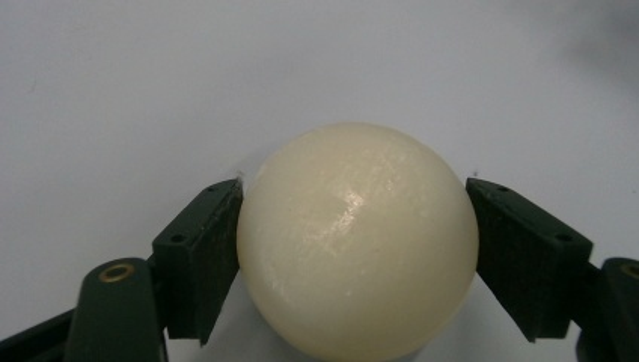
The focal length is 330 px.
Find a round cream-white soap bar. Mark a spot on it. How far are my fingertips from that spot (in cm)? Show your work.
Where the fingertips would meet: at (347, 202), depth ≈ 11.4 cm
Round cream-white soap bar: at (357, 243), depth ≈ 7.2 cm
Forward = object depth - fingertip depth = 7.2 - 11.4 = -4.2 cm
Right of the fingertips ≈ -0.1 cm
Down from the fingertips ≈ 0.6 cm
Distance = √(forward² + right² + down²) = √((-4.2)² + (-0.1)² + 0.6²) = 4.2 cm
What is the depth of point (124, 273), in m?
0.06
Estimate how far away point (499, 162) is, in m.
0.13
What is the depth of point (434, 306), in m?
0.07
